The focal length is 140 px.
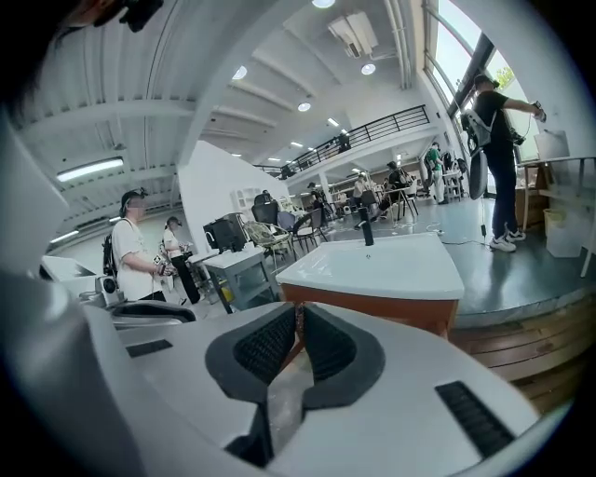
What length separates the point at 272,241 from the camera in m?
1.463

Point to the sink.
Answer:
(372,270)

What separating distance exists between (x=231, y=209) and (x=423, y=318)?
408.7 centimetres

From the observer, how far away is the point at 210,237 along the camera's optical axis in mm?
2623

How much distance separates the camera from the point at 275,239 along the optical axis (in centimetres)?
145.9

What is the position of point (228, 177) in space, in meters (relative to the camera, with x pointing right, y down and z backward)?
(-2.034, -1.590, -3.591)

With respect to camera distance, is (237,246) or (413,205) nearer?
(237,246)

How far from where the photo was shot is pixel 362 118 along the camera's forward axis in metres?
4.292

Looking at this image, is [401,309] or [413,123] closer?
[401,309]

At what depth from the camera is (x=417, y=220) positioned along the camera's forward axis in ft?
7.393

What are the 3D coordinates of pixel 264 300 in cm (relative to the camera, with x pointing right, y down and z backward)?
(-39.4, 73.2, -144.9)

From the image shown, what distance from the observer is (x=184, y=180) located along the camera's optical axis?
245.4 centimetres

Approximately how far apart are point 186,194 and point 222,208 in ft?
3.130

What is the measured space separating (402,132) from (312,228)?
17.040 feet

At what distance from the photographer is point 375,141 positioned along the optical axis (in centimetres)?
436.0

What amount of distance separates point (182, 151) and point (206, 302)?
273.9cm

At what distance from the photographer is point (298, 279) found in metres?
0.508
